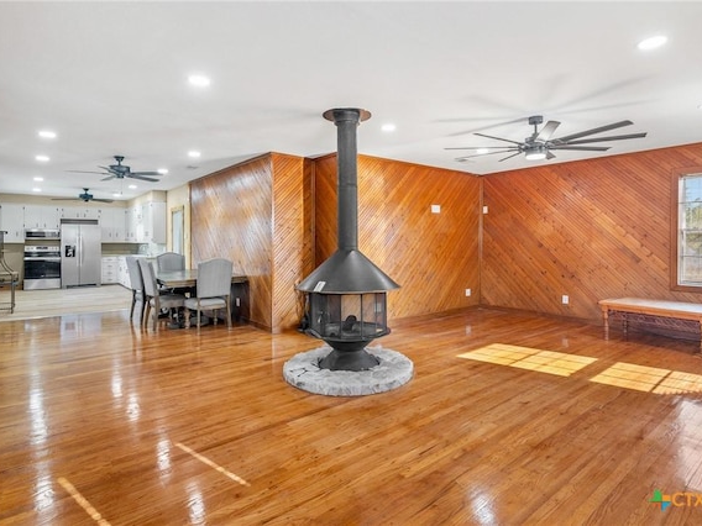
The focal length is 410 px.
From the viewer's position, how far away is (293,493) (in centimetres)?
204

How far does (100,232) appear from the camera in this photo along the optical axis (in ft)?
38.1

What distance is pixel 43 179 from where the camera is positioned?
8.20m

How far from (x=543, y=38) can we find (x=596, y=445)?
8.33 feet

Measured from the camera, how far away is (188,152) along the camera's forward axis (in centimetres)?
580

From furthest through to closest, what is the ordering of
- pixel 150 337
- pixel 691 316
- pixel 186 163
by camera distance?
pixel 186 163 → pixel 150 337 → pixel 691 316

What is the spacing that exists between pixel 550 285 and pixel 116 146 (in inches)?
264

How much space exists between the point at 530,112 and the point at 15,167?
7.87m

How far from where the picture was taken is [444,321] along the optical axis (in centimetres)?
643

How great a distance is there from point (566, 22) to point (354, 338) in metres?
2.77

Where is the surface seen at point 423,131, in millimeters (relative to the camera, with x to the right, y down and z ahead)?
(819, -1485, 4612)

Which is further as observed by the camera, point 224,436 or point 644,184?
point 644,184

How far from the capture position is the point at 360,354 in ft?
12.8

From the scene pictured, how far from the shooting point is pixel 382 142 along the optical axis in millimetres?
5141

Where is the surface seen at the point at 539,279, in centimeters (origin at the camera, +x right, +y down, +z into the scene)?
(316, 28, 680)

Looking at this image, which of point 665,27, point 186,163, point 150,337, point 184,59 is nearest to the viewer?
point 665,27

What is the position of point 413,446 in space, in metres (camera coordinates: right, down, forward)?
(0.38, 1.13, 2.51)

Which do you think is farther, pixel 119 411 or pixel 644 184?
pixel 644 184

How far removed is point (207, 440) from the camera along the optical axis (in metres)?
2.62

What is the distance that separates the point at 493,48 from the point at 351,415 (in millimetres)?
2701

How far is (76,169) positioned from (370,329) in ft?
20.8

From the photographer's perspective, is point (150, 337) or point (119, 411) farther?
point (150, 337)

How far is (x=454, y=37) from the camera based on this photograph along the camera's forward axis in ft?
8.31
